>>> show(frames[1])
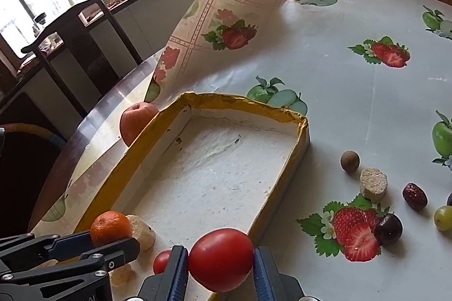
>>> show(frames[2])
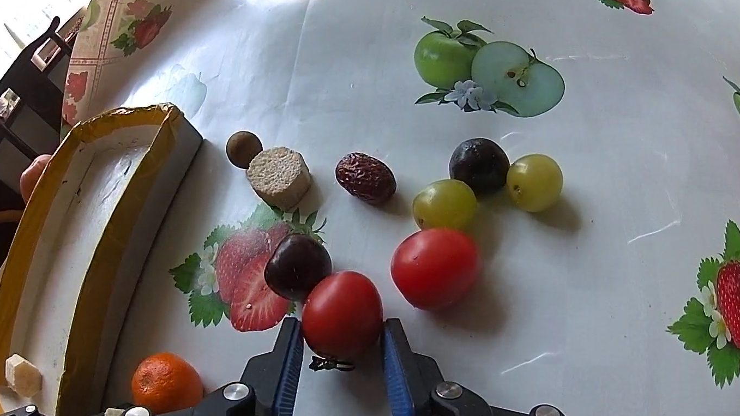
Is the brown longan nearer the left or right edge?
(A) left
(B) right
A
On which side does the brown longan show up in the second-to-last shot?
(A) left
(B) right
B
